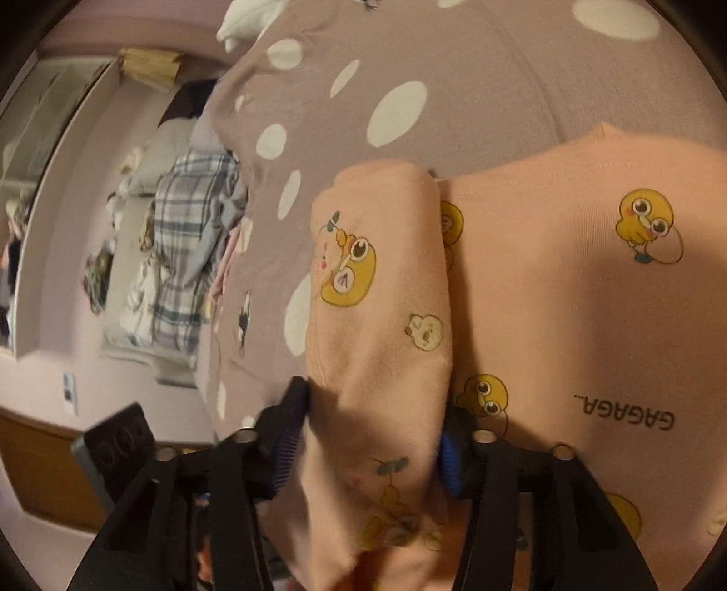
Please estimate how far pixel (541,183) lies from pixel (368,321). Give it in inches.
The segment joining pixel (541,183) and pixel (368,321) has a length of 3.6in.
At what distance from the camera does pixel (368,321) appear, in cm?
Pixel (368,321) lies at roughly 10.7cm from the camera.
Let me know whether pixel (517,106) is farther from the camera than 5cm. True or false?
true
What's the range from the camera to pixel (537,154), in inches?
Pixel (537,154) appears at a camera distance of 3.5in.
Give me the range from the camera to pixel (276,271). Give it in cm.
The distance between the lens and pixel (276,271) is 31.9cm.
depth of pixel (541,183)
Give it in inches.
From the lens, pixel (541,183) is about 3.4in away.
